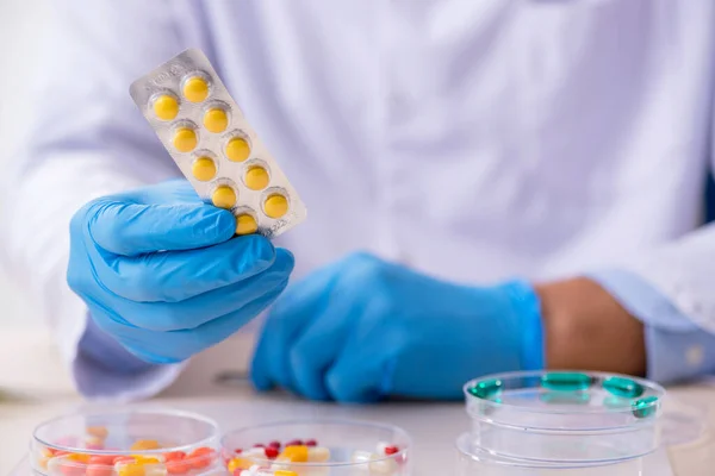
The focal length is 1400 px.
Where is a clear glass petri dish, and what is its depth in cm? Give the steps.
Pixel: (564, 417)
Edges: (468, 412), (659, 417)
Apparent size = sqrt((659 - 468)^2 + (417 - 412)^2) = 191 px
Physical size: about 8.6 cm
Depth = focal length * physical size / apparent size = 1400 * 8.6 / 191 = 63.0 cm
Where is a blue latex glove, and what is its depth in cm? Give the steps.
Pixel: (392, 334)
Edges: (259, 342), (540, 327)
Apparent size = sqrt((540 - 259)^2 + (342 - 327)^2) = 281 px
Physical size: about 14.8 cm
Depth = focal length * physical size / apparent size = 1400 * 14.8 / 281 = 73.7 cm
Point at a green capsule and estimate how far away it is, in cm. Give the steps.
Pixel: (566, 381)
Edges: (541, 381), (592, 381)
Apparent size = 592 - 541 = 51 px
Physical size: about 2.5 cm
Depth = focal length * physical size / apparent size = 1400 * 2.5 / 51 = 68.6 cm
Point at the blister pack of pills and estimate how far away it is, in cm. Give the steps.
Pixel: (216, 144)
Edges: (156, 68), (285, 230)
Apparent size = sqrt((285 - 156)^2 + (230 - 68)^2) = 207 px
Physical size: about 8.9 cm
Depth = focal length * physical size / apparent size = 1400 * 8.9 / 207 = 60.2 cm
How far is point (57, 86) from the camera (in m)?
0.88
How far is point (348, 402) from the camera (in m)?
0.74
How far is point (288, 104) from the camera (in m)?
0.91
